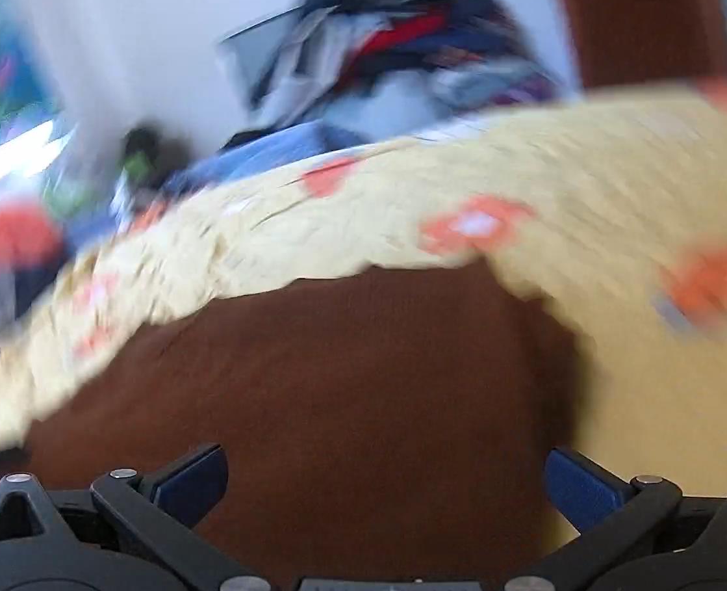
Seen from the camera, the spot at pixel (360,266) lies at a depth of 398 mm.
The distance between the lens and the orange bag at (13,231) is 1331 mm.
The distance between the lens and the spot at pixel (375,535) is 183 mm.
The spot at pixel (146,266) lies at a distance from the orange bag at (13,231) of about 1144 mm.
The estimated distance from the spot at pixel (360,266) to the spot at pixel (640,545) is 345 mm.
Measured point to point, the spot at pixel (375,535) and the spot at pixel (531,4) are 2451 mm apart.
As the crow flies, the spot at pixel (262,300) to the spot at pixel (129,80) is 3027 mm.
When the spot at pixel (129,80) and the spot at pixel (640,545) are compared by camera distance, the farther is the spot at pixel (129,80).
